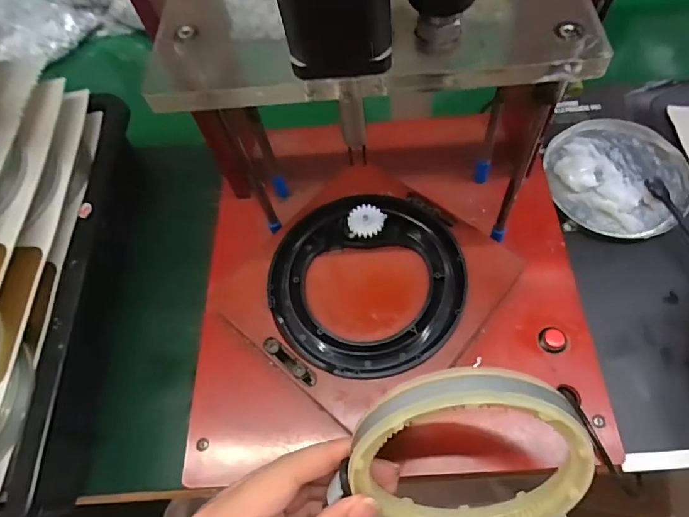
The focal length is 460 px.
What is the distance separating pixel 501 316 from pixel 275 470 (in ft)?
0.603

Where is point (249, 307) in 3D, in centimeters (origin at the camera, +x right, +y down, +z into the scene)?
(-6.5, 3.4, 32.0)

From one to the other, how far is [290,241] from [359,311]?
7.3 cm

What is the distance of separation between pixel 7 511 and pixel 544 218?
1.319 feet

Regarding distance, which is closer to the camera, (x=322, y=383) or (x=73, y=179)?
(x=322, y=383)

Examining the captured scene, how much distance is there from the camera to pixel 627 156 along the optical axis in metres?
0.422

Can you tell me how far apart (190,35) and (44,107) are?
220 mm

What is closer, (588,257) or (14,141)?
(14,141)

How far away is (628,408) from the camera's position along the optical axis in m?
0.323

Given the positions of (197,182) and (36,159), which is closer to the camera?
(36,159)

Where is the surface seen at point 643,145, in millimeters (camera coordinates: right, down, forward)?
(290, -109, 424)

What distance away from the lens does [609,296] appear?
36.5 centimetres

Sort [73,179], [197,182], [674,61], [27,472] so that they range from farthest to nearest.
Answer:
[674,61] → [197,182] → [73,179] → [27,472]

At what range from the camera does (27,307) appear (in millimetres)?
325

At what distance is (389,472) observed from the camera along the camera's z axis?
0.267 m

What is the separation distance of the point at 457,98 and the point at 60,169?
330 millimetres

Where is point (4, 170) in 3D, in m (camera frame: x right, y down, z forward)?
(-0.234, -0.061, 0.333)

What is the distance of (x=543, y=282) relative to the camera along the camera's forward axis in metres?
0.330

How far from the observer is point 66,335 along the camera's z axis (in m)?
0.327

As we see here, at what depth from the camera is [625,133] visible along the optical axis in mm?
433

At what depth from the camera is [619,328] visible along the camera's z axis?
0.349m

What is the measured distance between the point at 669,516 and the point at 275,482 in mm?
660

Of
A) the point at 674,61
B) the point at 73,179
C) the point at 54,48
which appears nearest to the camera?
the point at 73,179
